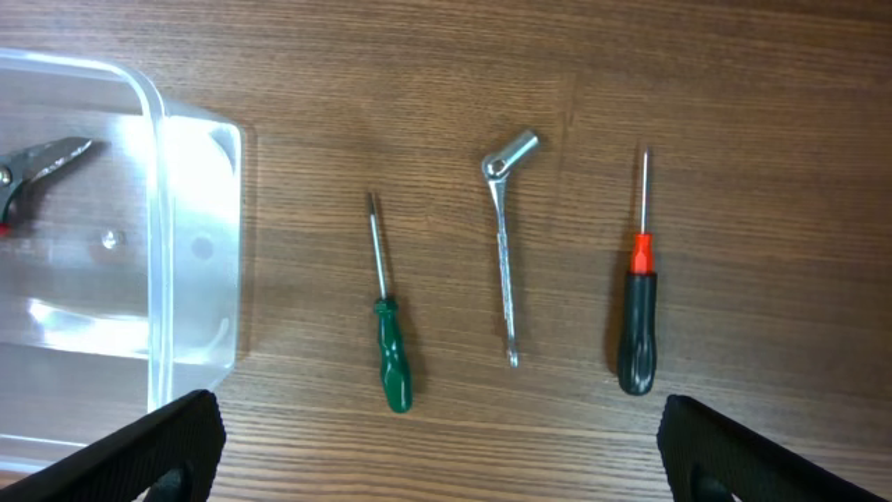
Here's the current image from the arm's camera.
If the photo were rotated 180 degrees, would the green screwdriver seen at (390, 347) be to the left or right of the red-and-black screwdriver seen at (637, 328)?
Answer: right
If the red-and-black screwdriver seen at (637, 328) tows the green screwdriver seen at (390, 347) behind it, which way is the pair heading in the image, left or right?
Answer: right
